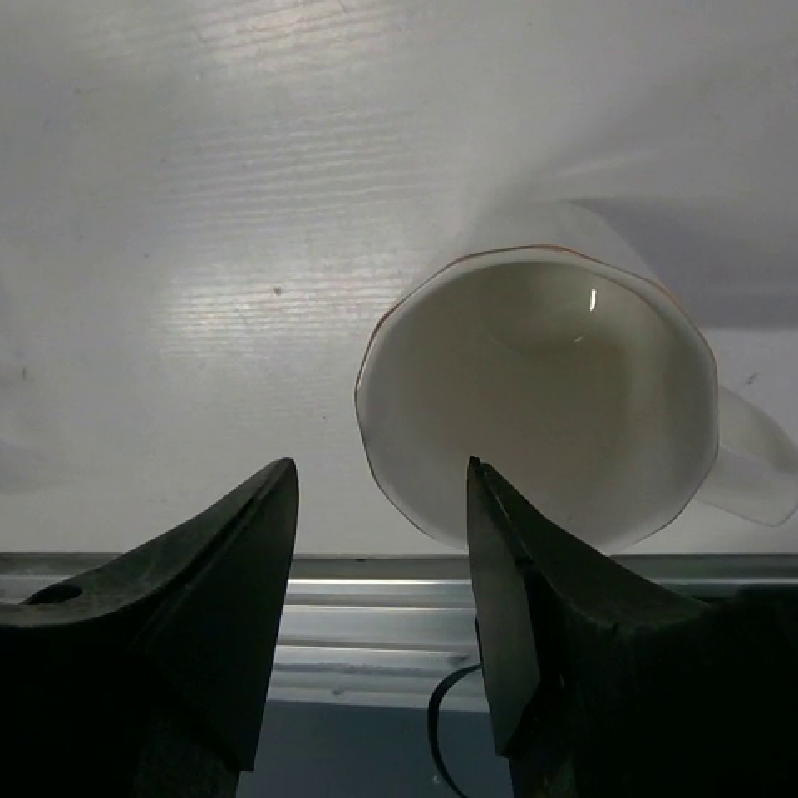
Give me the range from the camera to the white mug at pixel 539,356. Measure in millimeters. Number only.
255
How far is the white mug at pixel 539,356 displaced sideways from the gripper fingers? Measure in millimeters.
right 58
